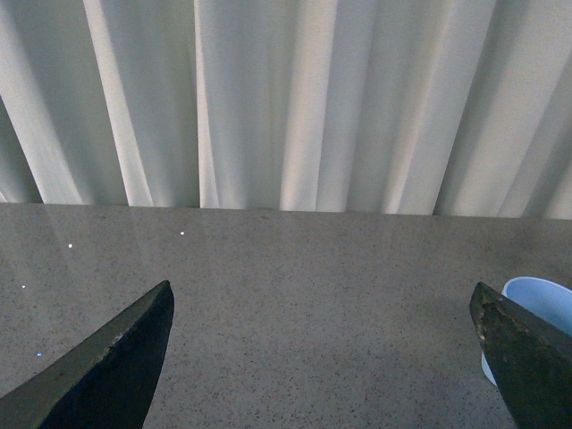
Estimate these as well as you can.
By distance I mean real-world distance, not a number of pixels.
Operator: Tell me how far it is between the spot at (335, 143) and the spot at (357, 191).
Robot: 12.0 cm
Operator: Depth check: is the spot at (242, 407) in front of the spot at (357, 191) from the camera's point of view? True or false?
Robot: true
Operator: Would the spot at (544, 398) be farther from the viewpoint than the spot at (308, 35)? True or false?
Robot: false
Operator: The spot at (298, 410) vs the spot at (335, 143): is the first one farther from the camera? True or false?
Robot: false
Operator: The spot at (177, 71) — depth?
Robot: 54.3 cm
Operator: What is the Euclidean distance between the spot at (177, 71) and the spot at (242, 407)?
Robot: 47.1 cm
